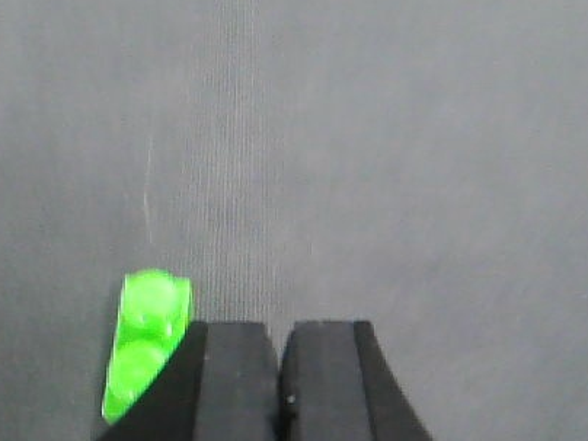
**Depth reading at the bright green studded block @ x=143, y=336 (inches)? Digits only.**
13.1

**Work out how far the spot at x=21, y=34 is from the camera's viewpoint. Measure in inches. Digits only.**
17.0

**Measure how far the bright green studded block @ x=143, y=336 and the spot at x=287, y=208 are from each other. Measure in inches. Digits only.**
4.4

**How much greater is the camera distance to the spot at x=536, y=47 than to the spot at x=60, y=210 (inches)? Digits only.**
3.4

**Is the gap between the camera and the spot at x=287, y=208 smaller than 6 inches? Write 1 for yes and 0 for no.**
0

